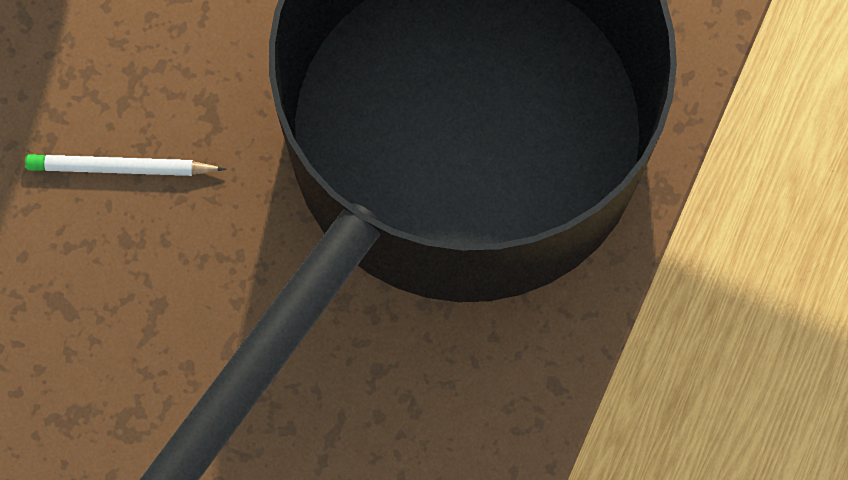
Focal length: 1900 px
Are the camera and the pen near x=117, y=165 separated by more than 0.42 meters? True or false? True
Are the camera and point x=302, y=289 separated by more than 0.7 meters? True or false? True
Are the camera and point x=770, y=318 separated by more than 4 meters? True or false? False
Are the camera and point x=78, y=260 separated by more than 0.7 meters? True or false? True
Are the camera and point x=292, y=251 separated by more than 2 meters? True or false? False
